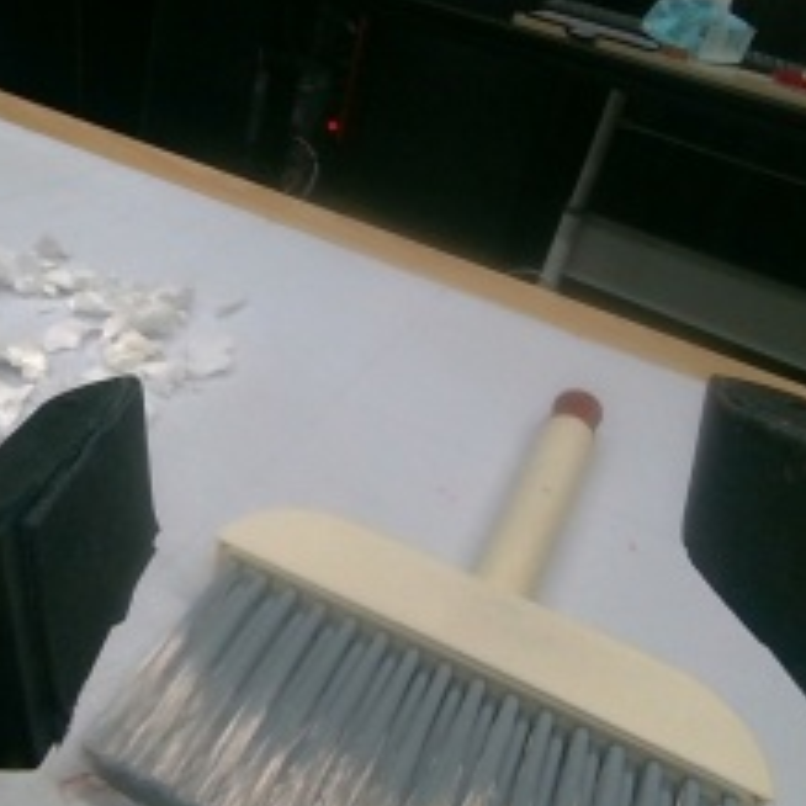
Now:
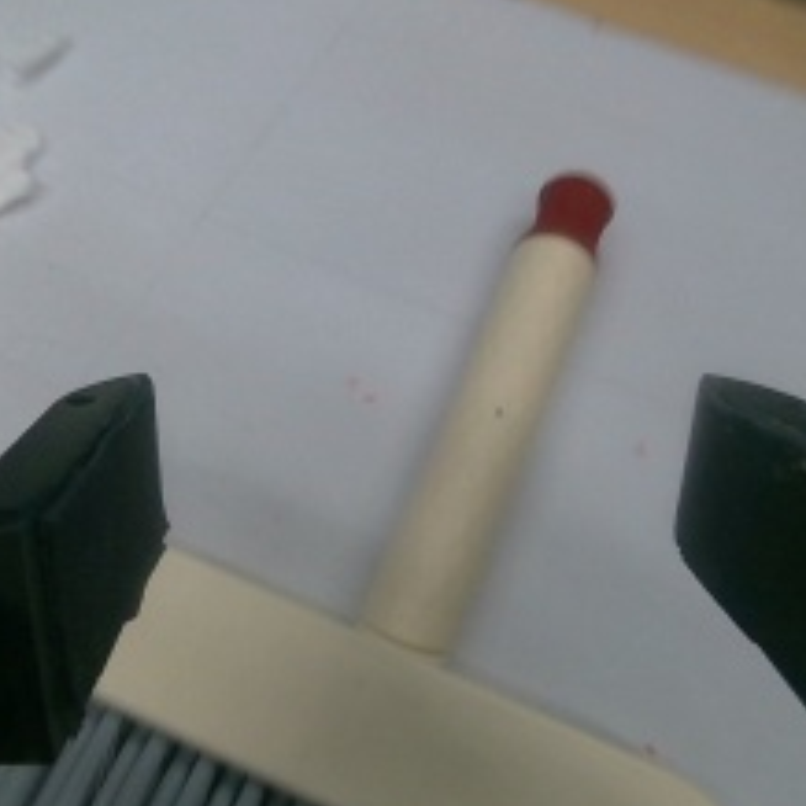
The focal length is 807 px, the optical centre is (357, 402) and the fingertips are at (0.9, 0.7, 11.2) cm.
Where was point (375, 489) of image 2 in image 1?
[464, 535]
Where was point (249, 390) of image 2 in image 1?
[374, 484]
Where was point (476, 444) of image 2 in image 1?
[533, 503]
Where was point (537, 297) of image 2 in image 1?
[563, 441]
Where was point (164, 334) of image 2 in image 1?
[317, 451]
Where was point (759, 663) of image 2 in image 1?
[768, 669]
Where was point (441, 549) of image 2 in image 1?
[520, 548]
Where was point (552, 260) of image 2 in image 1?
[570, 425]
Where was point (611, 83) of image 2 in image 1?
[589, 358]
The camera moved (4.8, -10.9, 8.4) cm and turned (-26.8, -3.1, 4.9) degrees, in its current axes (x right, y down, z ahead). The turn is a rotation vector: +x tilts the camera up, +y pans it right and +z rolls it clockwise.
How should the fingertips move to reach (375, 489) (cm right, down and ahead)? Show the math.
In image 1: (464, 535)
Lens distortion: small
Corrected for the turn = (464, 535) rotated by (26.8, 3.1, -4.9) degrees = (509, 136)
Disparity in y = 136 − 489 = -353 px
Pixels from centre = 136 − 402 = -266 px
Depth = (focal length × move down − pixels from centre × move ahead) ÷ disparity = (807 × (-10.9) − (-266) × 8.4) ÷ (-353) = (-8796.3 − (-2234.4)) ÷ (-353) = -6561.9 ÷ (-353) = 18.6 cm
Right of the camera = (x − centre x) × depth ÷ focal length = (375 − 357) × 18.6 ÷ 807 = 0.4 cm
Down from the camera = (y − centre y) × depth ÷ focal length = (489 − 402) × 18.6 ÷ 807 = 2.0 cm
Offset = (right, down, depth) − fingertips = (0.4, 2.0, 18.6) − (0.9, 0.7, 11.2) = (-0.5, 1.3, 7.4) cm
Between the fingers? no
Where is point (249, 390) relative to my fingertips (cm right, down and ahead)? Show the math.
In image 1: (374, 484)
Lens distortion: small
Corrected for the turn = (374, 484) rotated by (26.8, 3.1, -4.9) degrees = (411, 88)
Disparity in y = 88 − 390 = -302 px
Pixels from centre = 88 − 402 = -314 px
Depth = (focal length × move down − pixels from centre × move ahead) ÷ disparity = (807 × (-10.9) − (-314) × 8.4) ÷ (-302) = (-8796.3 − (-2637.6)) ÷ (-302) = -6158.7 ÷ (-302) = 20.4 cm
Right of the camera = (x − centre x) × depth ÷ focal length = (249 − 357) × 20.4 ÷ 807 = -2.7 cm
Down from the camera = (y − centre y) × depth ÷ focal length = (390 − 402) × 20.4 ÷ 807 = -0.3 cm
Offset = (right, down, depth) − fingertips = (-2.7, -0.3, 20.4) − (0.9, 0.7, 11.2) = (-3.6, -1.0, 9.2) cm
Between the fingers? no
